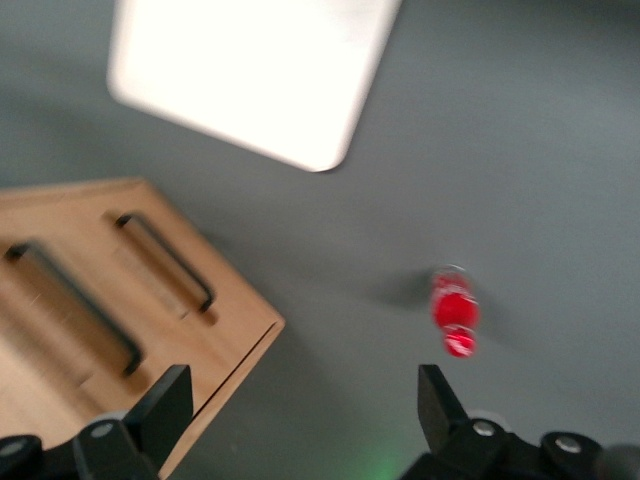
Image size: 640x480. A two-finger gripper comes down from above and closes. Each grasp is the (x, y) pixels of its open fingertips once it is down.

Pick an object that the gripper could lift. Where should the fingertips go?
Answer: [[431, 330], [479, 323]]

